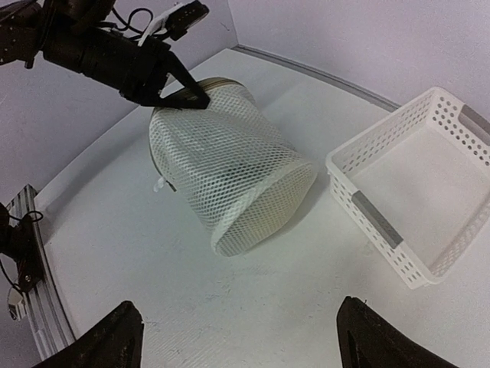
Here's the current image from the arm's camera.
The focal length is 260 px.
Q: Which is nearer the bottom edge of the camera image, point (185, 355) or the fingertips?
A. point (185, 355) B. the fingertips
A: A
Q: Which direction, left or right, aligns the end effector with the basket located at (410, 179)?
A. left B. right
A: B
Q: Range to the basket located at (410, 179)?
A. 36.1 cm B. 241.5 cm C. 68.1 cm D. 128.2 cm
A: A
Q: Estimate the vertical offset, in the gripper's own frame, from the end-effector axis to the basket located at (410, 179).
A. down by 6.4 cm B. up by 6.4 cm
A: A
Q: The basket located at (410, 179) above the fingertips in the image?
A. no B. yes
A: B
